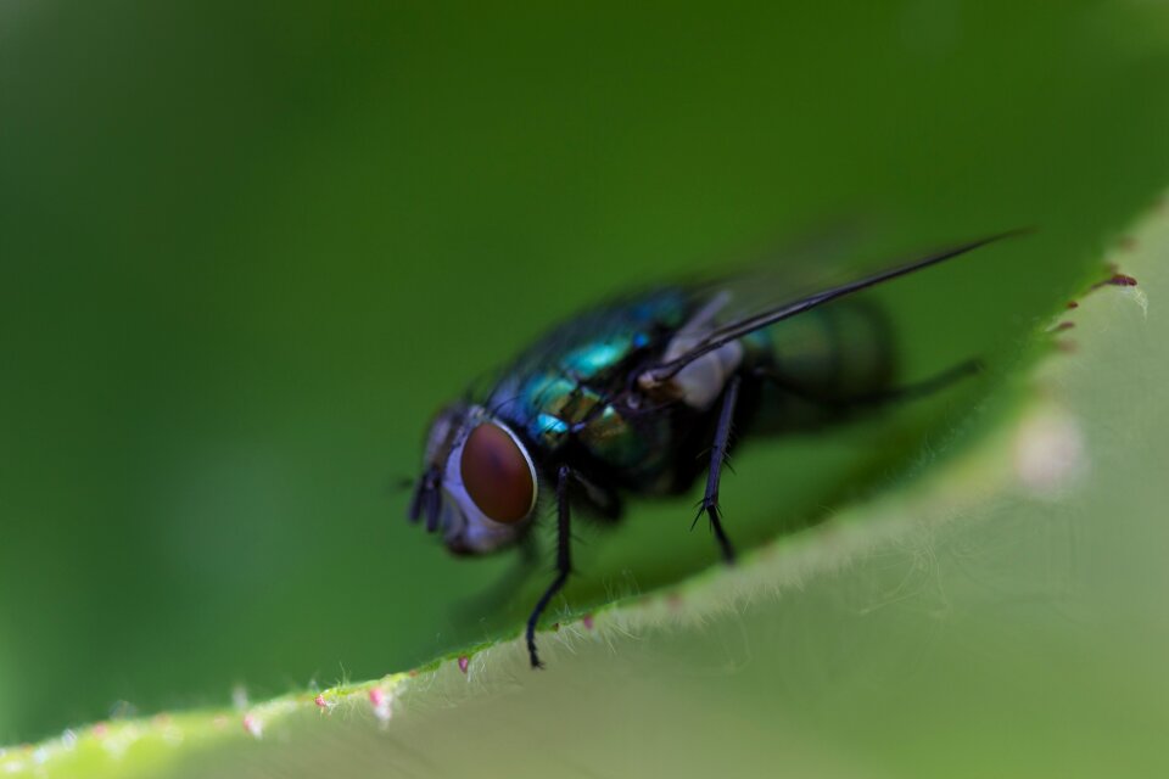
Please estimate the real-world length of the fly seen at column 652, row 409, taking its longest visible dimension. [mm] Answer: 11
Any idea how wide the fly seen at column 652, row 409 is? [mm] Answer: 5
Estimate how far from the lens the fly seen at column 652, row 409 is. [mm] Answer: 29
